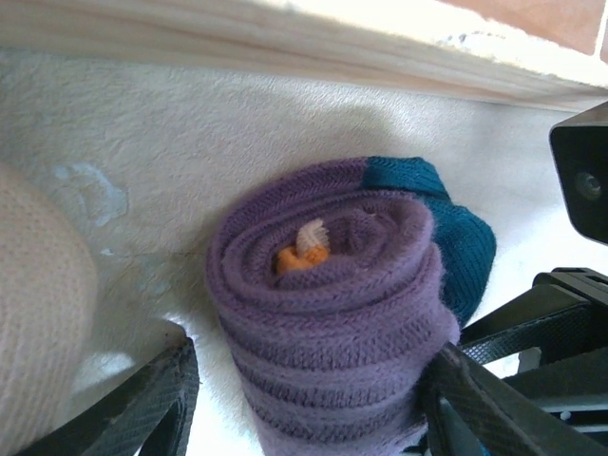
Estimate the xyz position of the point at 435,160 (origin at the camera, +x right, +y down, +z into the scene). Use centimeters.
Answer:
(5.3, -2.6, 14.5)

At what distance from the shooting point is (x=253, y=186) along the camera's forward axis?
97 mm

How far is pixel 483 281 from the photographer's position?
108mm

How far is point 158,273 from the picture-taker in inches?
3.42

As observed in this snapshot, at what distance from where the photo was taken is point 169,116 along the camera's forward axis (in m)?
0.080

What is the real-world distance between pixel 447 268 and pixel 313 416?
57 millimetres

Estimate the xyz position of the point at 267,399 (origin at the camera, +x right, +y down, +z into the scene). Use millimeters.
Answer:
(-7, 37, 79)

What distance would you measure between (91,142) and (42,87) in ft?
0.039

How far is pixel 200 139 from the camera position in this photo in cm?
8.6

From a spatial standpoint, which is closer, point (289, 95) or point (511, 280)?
point (289, 95)

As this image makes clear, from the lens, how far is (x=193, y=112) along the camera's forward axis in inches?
3.29

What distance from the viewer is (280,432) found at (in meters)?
0.082

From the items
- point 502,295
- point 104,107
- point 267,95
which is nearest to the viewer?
point 104,107

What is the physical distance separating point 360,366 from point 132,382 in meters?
0.043

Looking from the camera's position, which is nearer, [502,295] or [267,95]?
[267,95]

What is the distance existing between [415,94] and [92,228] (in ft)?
0.358

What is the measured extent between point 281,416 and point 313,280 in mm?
31

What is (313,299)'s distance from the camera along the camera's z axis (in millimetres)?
72

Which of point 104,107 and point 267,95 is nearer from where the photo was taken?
point 104,107

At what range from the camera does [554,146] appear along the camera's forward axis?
121mm

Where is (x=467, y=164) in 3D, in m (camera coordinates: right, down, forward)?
(0.073, -0.026, 0.161)

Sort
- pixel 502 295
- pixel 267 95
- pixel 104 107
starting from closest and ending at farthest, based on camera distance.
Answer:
pixel 104 107 < pixel 267 95 < pixel 502 295

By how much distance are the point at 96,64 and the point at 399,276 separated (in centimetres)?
7.2
